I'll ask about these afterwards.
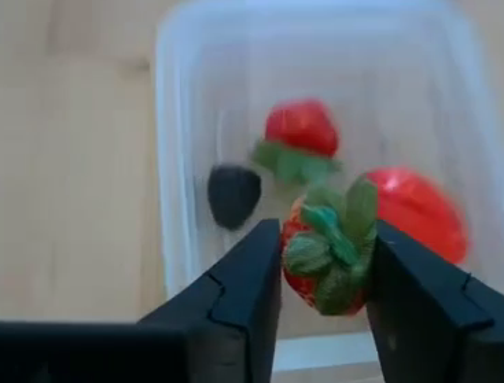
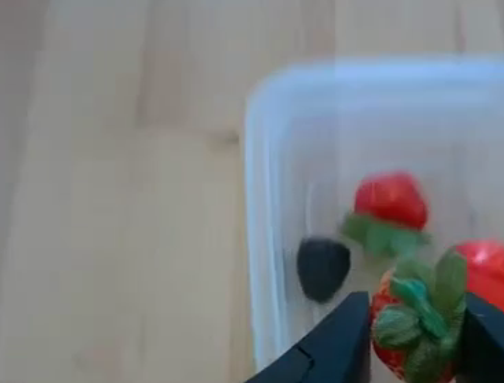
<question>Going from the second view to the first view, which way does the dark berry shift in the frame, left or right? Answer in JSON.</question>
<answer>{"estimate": "left"}</answer>
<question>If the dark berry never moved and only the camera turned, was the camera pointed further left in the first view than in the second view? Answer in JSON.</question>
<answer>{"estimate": "no"}</answer>
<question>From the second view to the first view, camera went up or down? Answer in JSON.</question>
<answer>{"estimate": "down"}</answer>
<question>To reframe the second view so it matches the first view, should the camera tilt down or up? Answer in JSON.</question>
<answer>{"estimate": "down"}</answer>
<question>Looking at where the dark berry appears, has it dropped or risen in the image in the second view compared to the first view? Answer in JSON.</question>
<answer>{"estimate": "dropped"}</answer>
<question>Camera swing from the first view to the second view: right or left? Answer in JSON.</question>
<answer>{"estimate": "left"}</answer>
